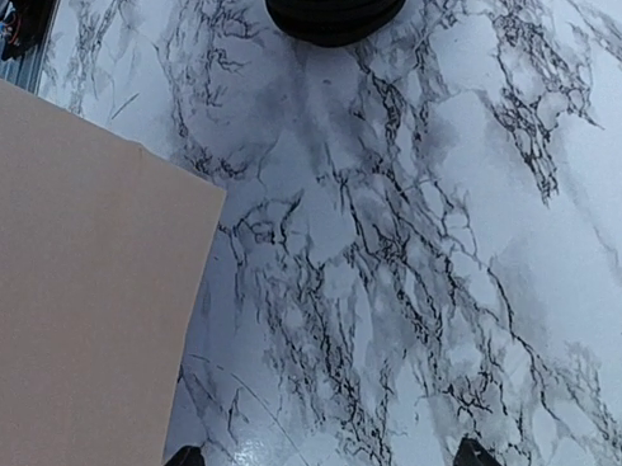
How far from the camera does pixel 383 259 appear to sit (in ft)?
0.73

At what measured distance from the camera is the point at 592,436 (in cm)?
17.0

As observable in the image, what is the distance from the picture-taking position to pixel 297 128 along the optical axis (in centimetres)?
25.4

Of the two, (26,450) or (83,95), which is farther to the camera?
(83,95)

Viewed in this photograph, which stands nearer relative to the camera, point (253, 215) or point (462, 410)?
point (462, 410)

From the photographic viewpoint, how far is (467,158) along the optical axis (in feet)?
0.72

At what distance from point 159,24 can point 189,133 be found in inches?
4.67

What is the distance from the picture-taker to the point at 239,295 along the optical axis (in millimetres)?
243

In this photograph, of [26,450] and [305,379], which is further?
[305,379]

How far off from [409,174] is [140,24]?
26.3 centimetres

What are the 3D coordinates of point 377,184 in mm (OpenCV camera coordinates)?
(36, -26, 232)

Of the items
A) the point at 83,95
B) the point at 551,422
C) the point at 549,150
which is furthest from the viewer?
the point at 83,95

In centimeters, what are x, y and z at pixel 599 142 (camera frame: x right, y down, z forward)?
(15.6, -5.0, 19.9)

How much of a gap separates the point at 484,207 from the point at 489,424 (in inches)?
4.32

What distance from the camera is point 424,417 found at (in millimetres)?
199

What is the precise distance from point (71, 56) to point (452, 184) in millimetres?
354

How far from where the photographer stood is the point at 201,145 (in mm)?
273

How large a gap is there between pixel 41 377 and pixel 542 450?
223 mm

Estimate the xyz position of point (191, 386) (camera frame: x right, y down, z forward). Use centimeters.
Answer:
(-7.1, 9.0, 24.1)

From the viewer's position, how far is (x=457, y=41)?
9.27 inches

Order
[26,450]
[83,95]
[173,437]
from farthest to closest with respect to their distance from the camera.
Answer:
1. [83,95]
2. [173,437]
3. [26,450]

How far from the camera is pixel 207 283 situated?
251mm

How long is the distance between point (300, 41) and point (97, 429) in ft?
0.82
